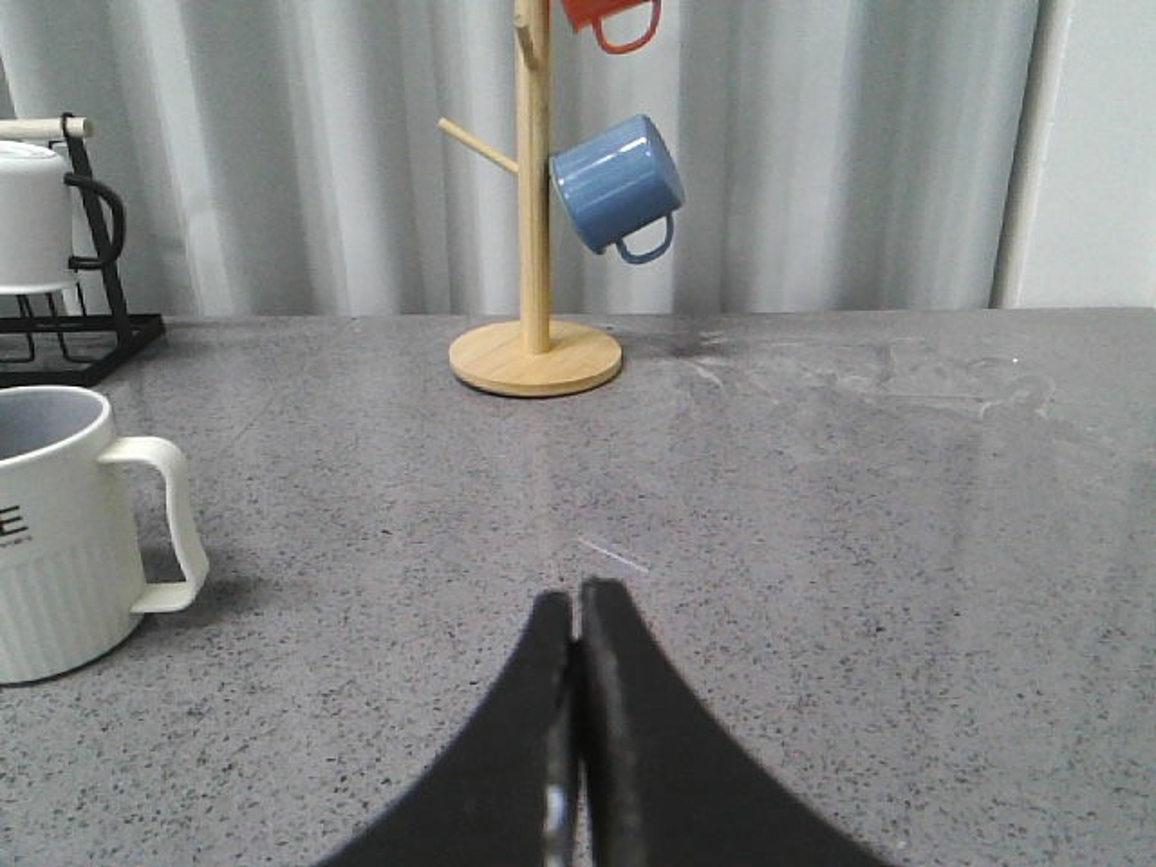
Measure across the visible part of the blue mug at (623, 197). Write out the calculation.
True size ≈ 7.4 cm
Edge pixels: (572, 223), (676, 171)
Size in pixels = √((676 − 572)² + (223 − 171)²) = 116 px
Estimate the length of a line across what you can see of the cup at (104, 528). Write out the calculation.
True size ≈ 10.3 cm
Edge pixels: (104, 398), (104, 654)
Size in pixels = 654 − 398 = 256 px
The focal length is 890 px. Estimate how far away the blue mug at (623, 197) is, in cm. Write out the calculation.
Depth = focal length × true size / size in pixels = 890 × 7.4 / 116 = 56.8 cm
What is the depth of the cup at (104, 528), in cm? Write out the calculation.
Depth = focal length × true size / size in pixels = 890 × 10.3 / 256 = 35.8 cm
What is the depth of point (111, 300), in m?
0.662
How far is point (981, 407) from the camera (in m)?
0.568
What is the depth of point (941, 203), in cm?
73.7
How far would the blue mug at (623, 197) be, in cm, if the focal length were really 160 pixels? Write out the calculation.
Depth = focal length × true size / size in pixels = 160 × 7.4 / 116 = 10.2 cm
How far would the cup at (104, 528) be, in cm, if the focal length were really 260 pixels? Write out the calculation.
Depth = focal length × true size / size in pixels = 260 × 10.3 / 256 = 10.5 cm
